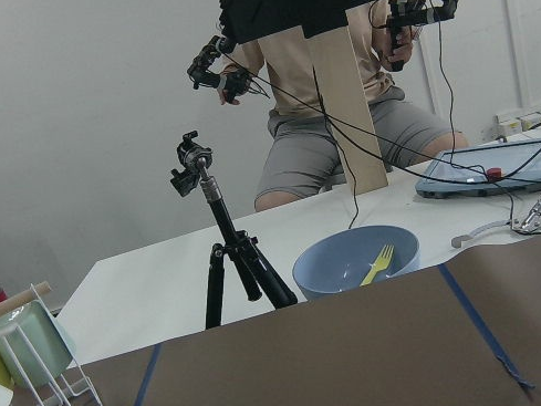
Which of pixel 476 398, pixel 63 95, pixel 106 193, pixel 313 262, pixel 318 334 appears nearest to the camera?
pixel 476 398

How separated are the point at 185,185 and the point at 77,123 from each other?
6.379 ft

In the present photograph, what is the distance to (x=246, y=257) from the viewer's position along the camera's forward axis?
0.74 meters

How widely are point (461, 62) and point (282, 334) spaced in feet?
7.26

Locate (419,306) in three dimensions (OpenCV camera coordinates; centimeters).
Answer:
(17.5, 12.2, 60.0)

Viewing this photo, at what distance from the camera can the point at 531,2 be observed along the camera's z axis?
2.39m

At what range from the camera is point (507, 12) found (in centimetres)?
240.3

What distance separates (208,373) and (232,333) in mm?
75

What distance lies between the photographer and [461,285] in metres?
0.61

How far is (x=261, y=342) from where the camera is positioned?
63.9 centimetres

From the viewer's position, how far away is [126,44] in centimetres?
239.0

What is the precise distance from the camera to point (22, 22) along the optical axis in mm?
2338

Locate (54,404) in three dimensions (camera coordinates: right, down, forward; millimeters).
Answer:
(-269, 251, 645)

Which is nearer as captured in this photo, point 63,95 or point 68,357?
point 68,357

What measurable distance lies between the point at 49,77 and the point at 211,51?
1386 mm

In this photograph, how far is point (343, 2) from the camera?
1125 millimetres

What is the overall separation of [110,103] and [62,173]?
1.428 ft

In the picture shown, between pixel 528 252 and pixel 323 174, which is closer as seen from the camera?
pixel 528 252

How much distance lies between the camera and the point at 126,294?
1159 millimetres

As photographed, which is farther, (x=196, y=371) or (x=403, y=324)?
(x=196, y=371)

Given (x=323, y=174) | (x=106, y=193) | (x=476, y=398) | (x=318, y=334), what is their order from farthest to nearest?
(x=106, y=193), (x=323, y=174), (x=318, y=334), (x=476, y=398)

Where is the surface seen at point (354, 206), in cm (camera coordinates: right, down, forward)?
(19.8, 0.8, 120.7)

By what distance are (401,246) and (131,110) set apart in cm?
195.9
